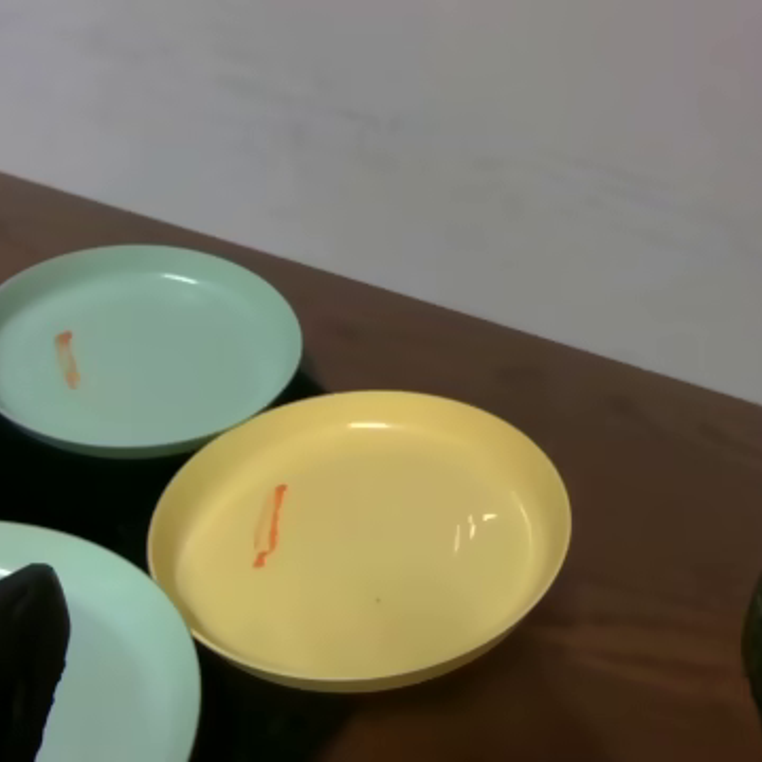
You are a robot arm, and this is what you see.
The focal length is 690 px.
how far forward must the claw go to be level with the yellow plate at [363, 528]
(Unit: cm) 20 centimeters
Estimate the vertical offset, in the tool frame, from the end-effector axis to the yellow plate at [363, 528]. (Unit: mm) down: 131 millimeters
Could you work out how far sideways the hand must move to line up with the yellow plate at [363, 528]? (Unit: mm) left: 17 millimeters
